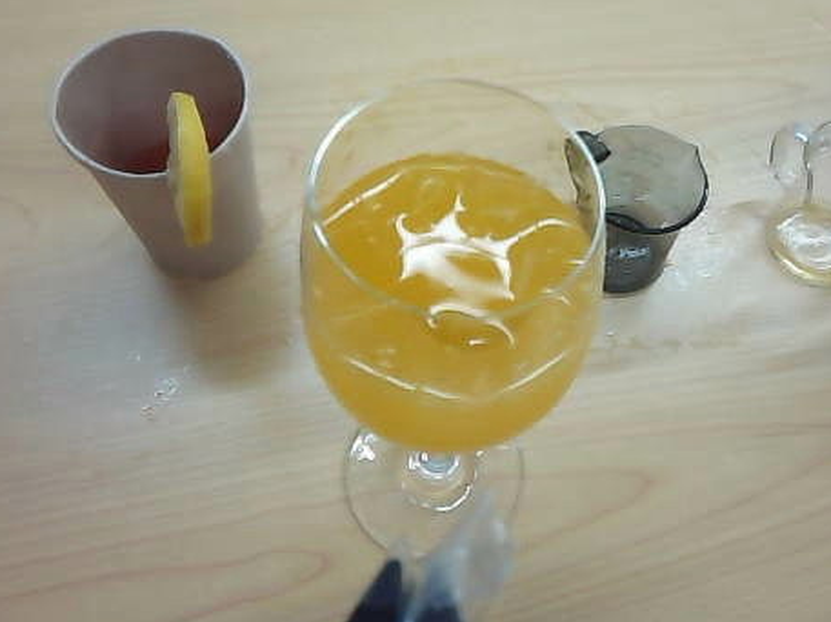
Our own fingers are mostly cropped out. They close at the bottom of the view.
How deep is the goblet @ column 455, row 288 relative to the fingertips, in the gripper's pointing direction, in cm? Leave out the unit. 10.1
